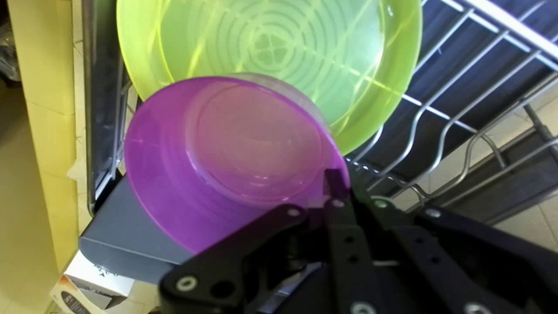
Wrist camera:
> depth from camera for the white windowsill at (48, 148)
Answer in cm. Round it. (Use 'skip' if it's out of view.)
skip
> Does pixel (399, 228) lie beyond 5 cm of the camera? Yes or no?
yes
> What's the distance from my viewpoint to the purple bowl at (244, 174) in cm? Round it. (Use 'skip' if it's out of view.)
The purple bowl at (244, 174) sits about 20 cm away.
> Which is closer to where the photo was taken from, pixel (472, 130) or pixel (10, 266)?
Pixel (472, 130), it seems.
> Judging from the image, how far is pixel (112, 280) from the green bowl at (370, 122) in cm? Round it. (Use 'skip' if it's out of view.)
Straight line: 46 cm.
